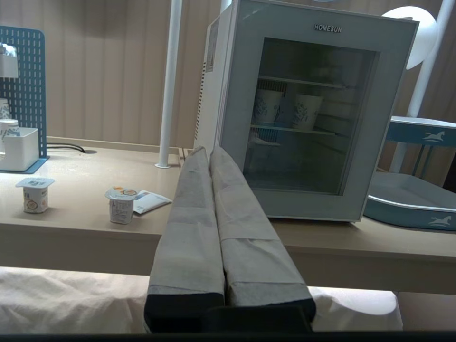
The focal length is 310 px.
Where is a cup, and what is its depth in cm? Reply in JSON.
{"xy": [307, 102], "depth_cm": 70.1}
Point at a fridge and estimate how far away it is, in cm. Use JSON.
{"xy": [305, 63], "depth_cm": 66.5}
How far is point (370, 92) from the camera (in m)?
0.663
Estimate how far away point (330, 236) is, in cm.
70.3
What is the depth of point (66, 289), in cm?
87.4
